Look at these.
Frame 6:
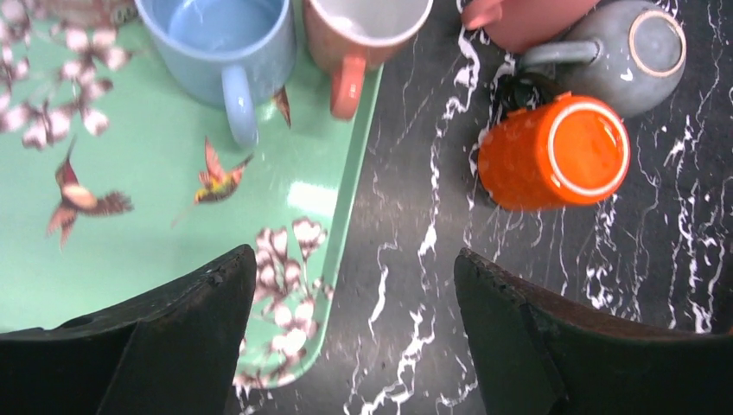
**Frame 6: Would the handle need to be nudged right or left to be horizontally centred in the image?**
right

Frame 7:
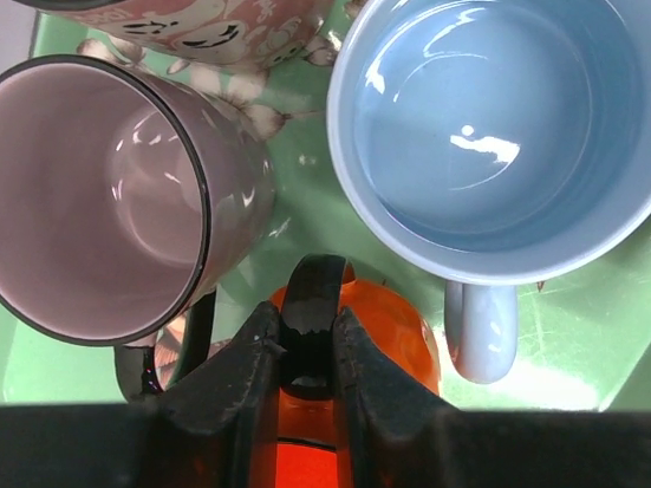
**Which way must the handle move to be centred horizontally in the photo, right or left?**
left

